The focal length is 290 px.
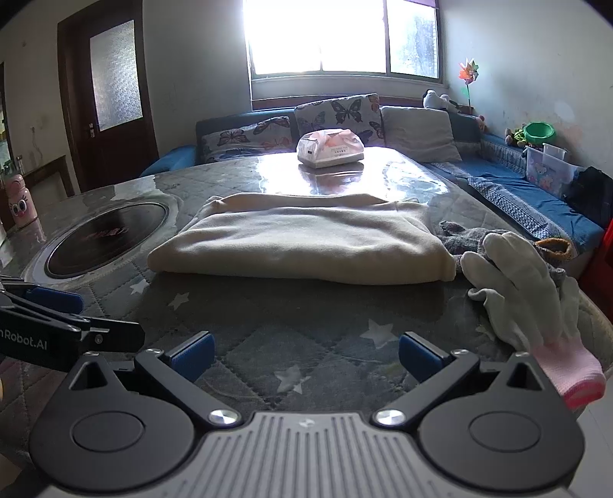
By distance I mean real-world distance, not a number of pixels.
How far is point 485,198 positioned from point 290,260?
5.172 ft

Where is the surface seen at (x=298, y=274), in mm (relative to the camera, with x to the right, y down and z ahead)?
(-7, 7, 226)

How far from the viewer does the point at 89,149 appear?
183.1 cm

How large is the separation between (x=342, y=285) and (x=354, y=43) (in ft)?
9.833

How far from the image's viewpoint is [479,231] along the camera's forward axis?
25.9 cm

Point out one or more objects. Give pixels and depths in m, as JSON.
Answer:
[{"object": "tissue pack", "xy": [331, 149], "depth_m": 0.519}, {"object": "sofa", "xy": [181, 160], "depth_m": 1.411}, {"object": "cream garment", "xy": [302, 245], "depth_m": 0.237}]

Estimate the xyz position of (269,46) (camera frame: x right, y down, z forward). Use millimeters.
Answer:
(-361, -2070, 2093)

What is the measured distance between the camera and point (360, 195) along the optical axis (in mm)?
317

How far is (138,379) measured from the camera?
0.073 m

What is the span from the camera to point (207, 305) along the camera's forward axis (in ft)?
0.723

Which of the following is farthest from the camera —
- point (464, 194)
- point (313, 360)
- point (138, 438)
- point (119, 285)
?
point (464, 194)

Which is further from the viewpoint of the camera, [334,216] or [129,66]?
[129,66]

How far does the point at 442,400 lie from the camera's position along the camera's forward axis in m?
0.062

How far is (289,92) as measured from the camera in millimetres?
2264

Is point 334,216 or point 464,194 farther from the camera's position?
point 464,194

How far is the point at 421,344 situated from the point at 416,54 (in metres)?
3.354

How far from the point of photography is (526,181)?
1.406m

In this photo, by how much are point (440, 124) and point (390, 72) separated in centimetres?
109.1
